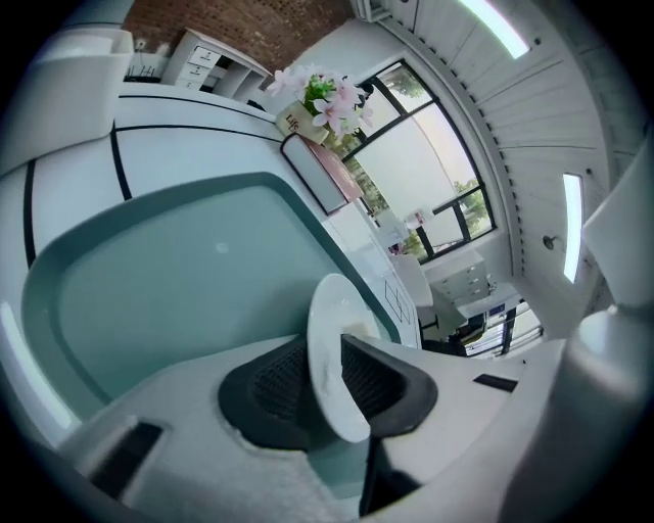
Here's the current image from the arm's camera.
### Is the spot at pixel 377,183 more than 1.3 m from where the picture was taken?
Yes.

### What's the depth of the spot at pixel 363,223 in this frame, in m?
About 0.455 m.

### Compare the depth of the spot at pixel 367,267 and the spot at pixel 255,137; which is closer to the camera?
The spot at pixel 255,137.

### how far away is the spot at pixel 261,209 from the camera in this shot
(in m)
About 0.152 m.

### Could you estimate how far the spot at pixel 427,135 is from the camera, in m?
About 1.930 m.

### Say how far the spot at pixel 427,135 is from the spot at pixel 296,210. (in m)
About 3.233 m.

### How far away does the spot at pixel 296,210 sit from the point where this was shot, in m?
About 0.194 m.

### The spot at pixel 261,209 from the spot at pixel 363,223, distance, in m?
About 0.358 m.

